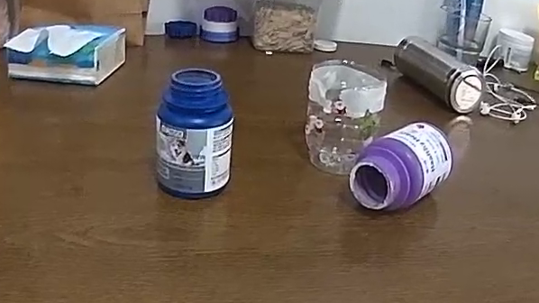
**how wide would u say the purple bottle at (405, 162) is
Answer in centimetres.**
5.9 centimetres

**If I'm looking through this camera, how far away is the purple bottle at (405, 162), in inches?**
17.0 inches

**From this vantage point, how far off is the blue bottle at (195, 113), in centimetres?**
42.7 centimetres

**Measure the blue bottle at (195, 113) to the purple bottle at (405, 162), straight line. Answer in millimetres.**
173 millimetres

